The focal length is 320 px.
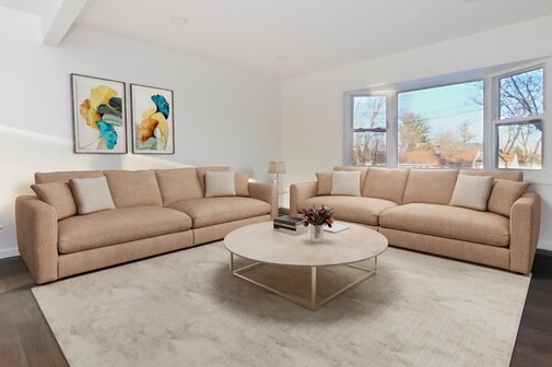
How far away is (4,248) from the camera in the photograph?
326cm

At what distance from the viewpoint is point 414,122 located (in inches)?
180

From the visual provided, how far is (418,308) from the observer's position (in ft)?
6.82

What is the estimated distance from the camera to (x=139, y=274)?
2.72 meters

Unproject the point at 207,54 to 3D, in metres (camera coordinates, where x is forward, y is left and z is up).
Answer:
(4.47, 0.98, 1.85)

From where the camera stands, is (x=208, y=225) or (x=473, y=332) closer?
(x=473, y=332)

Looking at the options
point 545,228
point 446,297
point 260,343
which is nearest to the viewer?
point 260,343

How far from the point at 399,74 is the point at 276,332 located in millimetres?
3925

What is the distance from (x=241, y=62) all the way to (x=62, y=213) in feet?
10.6

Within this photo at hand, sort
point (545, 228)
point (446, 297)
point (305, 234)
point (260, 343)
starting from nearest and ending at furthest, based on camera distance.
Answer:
point (260, 343) → point (446, 297) → point (305, 234) → point (545, 228)

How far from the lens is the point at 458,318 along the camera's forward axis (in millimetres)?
1956

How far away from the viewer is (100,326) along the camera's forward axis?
6.32 feet

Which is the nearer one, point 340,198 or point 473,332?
point 473,332

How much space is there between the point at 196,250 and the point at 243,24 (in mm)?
2506

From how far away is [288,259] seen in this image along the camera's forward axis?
2.08 metres

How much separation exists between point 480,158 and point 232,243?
3.42 meters

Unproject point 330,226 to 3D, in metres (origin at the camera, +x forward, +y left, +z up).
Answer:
(2.54, -0.44, -0.34)

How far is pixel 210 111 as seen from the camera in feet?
15.8

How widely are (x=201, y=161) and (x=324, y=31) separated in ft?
8.16

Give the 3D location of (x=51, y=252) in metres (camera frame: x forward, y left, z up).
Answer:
(2.52, 1.75, -0.54)

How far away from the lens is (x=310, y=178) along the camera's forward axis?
5.55 m

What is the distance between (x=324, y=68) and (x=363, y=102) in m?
0.86

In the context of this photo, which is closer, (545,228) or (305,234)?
(305,234)
